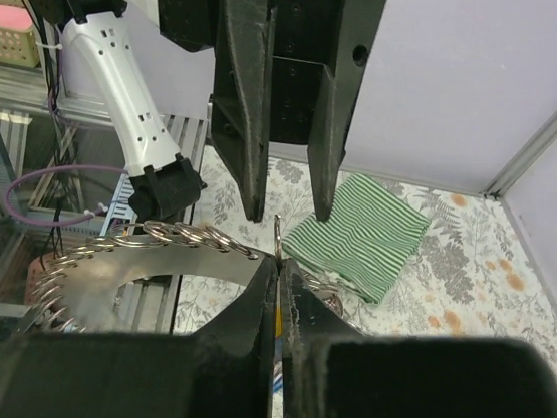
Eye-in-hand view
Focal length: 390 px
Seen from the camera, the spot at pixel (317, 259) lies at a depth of 65.8 centimetres.
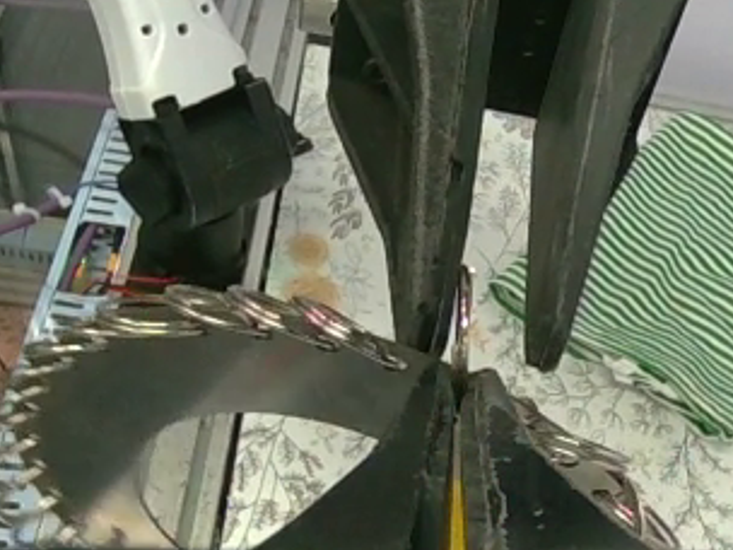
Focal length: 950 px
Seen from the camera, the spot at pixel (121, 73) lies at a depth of 50.6 centimetres.
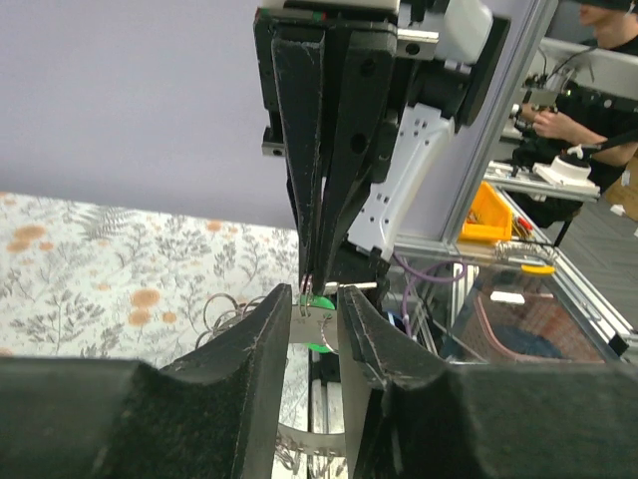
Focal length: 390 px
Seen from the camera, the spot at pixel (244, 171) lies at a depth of 77.0 centimetres.
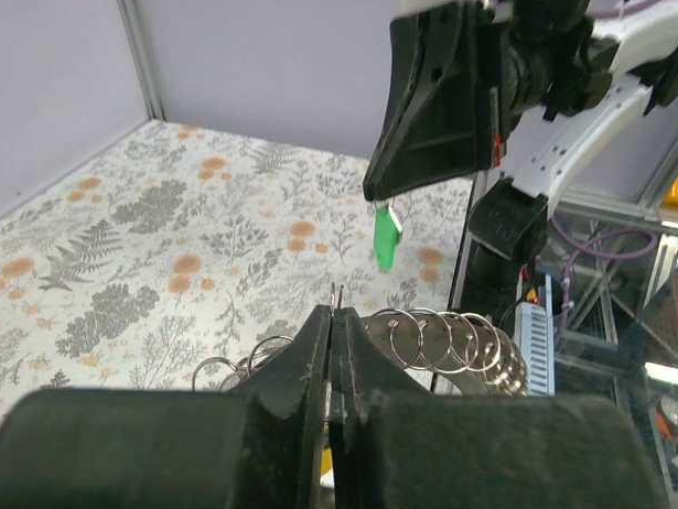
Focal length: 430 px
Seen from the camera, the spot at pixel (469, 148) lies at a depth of 27.1 centimetres.
